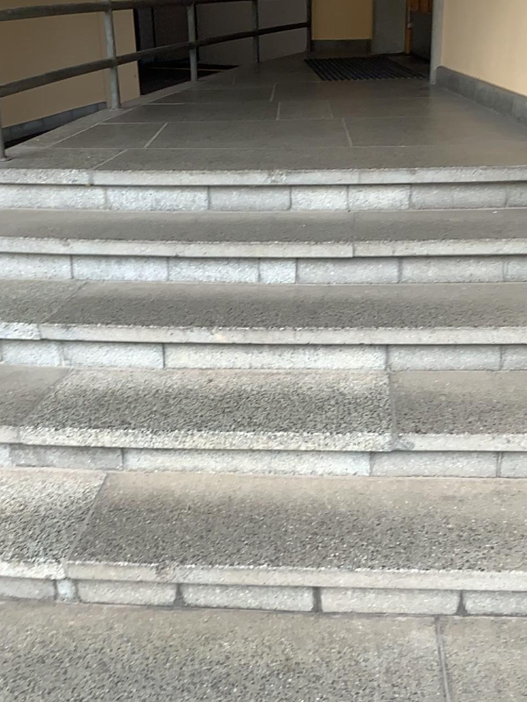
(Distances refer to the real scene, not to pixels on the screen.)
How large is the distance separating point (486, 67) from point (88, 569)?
120 inches

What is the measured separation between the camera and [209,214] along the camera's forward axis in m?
2.85

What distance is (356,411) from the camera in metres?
2.19

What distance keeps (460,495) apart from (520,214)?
3.54 ft

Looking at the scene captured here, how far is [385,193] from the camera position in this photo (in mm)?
2812

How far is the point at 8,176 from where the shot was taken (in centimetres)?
302

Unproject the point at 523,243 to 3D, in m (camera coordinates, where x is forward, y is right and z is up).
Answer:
(2.63, 0.78, 0.32)

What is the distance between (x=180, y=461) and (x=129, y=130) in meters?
1.90

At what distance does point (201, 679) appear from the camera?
1.75 meters

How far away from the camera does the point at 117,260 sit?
2707 millimetres

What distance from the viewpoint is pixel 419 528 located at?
1964 millimetres

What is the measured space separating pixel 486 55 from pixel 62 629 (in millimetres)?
3197

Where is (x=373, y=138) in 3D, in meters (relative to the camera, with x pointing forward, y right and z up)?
(3.22, 0.40, 0.77)

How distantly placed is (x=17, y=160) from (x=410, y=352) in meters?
1.65

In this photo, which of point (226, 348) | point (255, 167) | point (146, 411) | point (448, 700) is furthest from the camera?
point (255, 167)

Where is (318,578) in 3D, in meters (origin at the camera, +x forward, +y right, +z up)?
(1.88, 0.12, -0.48)

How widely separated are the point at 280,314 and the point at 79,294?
1.96 feet

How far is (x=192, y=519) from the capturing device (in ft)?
6.61

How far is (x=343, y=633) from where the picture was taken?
1.87 m

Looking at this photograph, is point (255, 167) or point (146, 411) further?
point (255, 167)

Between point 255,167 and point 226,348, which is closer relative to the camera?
point 226,348

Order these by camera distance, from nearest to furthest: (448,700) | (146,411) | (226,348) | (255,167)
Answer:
(448,700) < (146,411) < (226,348) < (255,167)
